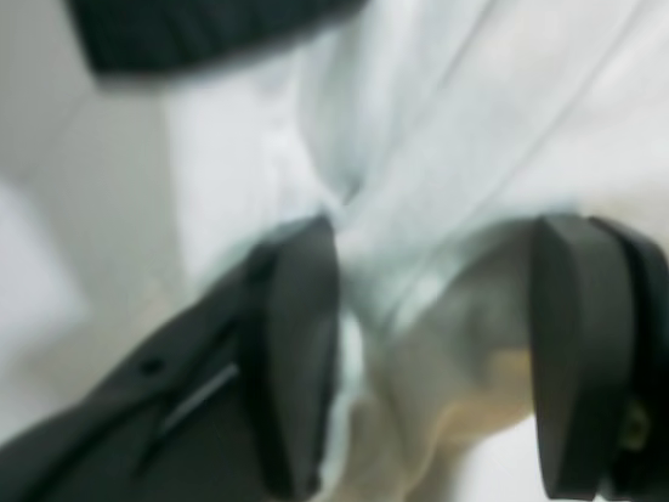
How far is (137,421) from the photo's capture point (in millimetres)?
76

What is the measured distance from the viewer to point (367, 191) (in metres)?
0.118

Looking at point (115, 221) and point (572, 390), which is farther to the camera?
point (115, 221)

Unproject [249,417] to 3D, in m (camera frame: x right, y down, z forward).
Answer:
(-0.011, 0.023, 0.092)

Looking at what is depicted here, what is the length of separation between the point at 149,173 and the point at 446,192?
0.191ft

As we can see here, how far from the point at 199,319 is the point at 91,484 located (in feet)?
0.103

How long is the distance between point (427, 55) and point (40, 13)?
0.242 ft

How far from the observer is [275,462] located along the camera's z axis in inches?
3.77

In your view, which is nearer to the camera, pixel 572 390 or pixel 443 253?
pixel 572 390

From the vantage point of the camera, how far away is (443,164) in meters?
0.116

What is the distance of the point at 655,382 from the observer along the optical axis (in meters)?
0.080

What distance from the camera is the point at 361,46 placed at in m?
0.116

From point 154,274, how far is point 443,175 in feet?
0.199

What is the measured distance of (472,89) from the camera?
11.5 cm

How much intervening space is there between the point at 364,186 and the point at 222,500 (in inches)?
2.25

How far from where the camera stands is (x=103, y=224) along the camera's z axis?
0.137 meters

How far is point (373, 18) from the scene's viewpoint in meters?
0.116

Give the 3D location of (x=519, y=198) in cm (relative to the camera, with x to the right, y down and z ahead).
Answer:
(3.3, -0.9, 11.5)

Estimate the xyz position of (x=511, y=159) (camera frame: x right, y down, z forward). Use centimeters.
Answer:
(3.2, -1.6, 11.5)

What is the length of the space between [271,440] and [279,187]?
0.046m
